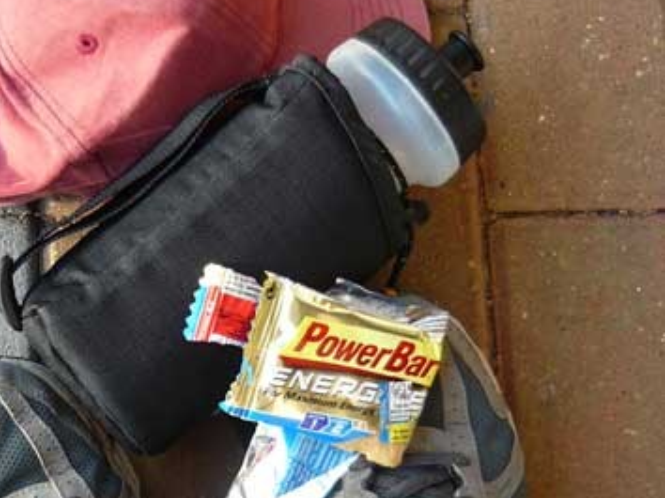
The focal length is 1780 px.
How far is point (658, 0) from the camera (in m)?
0.840
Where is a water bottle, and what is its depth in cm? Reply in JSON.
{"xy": [414, 96], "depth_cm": 75.8}
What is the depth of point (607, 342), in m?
0.815
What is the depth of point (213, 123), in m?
0.749
